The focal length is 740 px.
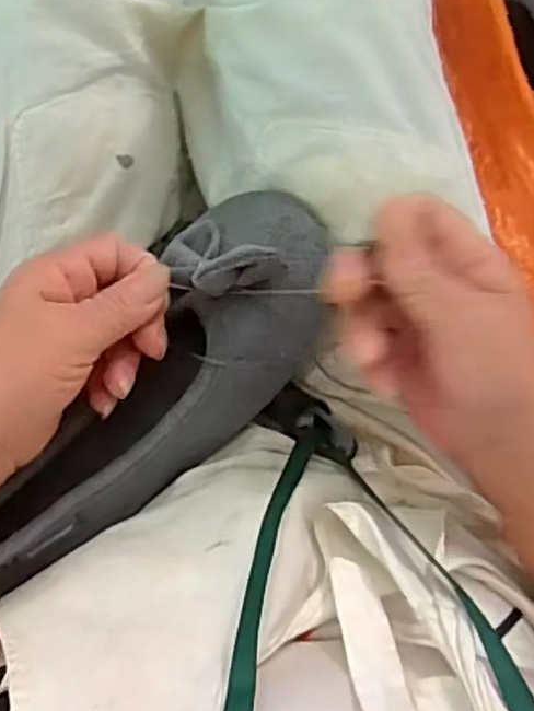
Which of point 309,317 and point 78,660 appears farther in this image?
point 309,317

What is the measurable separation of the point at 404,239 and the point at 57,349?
0.501ft

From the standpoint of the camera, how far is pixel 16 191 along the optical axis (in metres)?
0.367

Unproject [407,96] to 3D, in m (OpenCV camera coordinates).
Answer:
(0.072, -0.133, 0.373)

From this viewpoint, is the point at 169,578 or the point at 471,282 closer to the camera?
the point at 169,578

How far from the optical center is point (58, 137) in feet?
1.197

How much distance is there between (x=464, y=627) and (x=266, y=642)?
2.49 inches

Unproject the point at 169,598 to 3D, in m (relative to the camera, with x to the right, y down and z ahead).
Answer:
(-0.035, 0.086, 0.271)

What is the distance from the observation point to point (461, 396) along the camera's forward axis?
32.2cm

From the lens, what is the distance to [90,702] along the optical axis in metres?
0.225

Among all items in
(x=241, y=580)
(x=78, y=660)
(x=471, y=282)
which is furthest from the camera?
(x=471, y=282)

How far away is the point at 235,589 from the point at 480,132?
1.669 ft

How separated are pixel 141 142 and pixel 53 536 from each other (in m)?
0.208

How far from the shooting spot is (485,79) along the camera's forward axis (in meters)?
0.587

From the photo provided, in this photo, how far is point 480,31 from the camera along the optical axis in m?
0.563

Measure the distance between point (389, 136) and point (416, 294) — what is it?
0.101m

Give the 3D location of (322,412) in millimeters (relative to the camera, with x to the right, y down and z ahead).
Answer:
(29, 30, 404)

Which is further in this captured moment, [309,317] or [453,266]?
[309,317]

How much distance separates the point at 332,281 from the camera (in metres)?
0.321

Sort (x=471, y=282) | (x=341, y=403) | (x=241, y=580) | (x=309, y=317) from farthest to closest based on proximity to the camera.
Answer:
(x=341, y=403)
(x=309, y=317)
(x=471, y=282)
(x=241, y=580)

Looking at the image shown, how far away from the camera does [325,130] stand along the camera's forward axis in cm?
37.1

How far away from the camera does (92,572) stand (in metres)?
0.296

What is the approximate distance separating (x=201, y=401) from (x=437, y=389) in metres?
0.108
